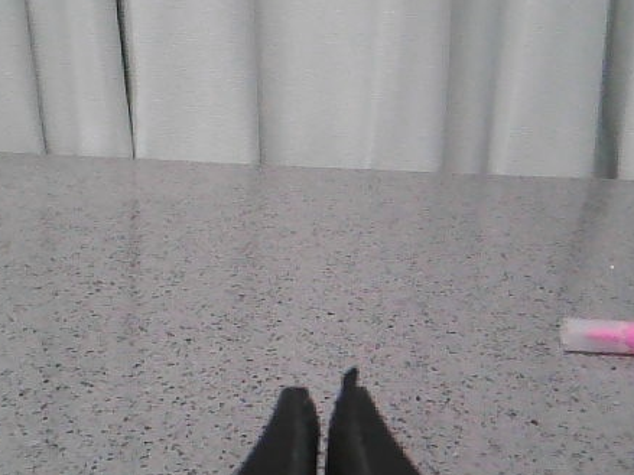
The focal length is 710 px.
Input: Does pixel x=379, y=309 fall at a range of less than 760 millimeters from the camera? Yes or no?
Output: yes
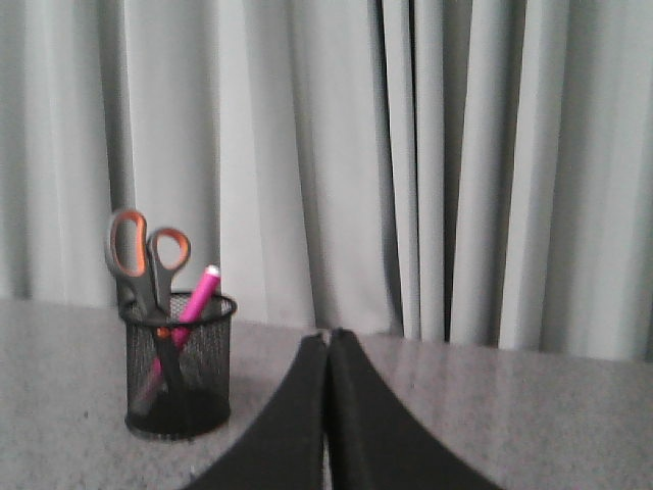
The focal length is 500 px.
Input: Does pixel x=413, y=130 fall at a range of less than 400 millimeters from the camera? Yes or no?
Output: no
